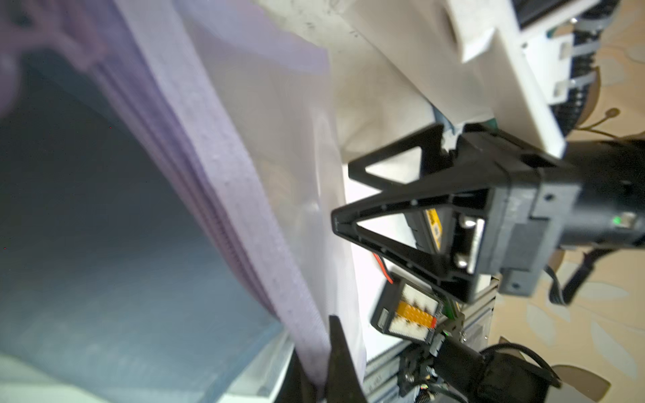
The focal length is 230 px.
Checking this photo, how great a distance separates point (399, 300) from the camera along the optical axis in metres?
0.278

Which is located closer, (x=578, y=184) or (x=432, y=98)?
(x=578, y=184)

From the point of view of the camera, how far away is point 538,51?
4.25 inches

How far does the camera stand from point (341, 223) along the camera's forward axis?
15.2 cm

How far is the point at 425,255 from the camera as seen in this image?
136mm

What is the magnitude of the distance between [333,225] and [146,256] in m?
0.116

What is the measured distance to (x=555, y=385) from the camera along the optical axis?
28.6cm

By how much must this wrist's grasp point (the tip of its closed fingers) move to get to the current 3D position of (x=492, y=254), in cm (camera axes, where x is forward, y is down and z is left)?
(1.6, -2.6, -8.5)

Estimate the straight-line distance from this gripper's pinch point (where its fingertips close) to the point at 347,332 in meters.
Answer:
0.204

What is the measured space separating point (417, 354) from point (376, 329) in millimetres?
129

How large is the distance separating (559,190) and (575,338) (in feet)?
2.091

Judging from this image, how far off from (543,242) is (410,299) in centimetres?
21.4

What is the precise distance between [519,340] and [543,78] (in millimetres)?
683

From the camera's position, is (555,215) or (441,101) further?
(441,101)

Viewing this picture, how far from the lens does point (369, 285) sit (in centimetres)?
26.9

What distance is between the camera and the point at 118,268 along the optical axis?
0.128 m

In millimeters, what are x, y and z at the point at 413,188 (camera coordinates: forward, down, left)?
(123, -6, -50)

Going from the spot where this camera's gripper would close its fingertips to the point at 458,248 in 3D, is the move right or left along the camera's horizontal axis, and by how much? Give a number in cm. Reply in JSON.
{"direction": "right", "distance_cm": 7.5}

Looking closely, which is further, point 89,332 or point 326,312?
point 326,312

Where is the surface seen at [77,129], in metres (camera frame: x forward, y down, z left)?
(0.111, -0.033, 0.121)

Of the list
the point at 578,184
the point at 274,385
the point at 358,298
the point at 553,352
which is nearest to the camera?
the point at 578,184

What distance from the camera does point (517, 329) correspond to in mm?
553

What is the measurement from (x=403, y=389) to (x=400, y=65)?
1.333 ft

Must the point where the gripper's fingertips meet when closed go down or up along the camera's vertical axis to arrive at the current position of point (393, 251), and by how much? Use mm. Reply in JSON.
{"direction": "up", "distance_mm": 21}

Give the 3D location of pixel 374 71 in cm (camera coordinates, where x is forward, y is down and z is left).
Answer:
(22.0, -11.8, -5.2)

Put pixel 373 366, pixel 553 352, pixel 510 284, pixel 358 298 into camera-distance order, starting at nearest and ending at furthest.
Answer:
pixel 510 284
pixel 358 298
pixel 373 366
pixel 553 352

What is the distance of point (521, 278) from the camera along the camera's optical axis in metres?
0.116
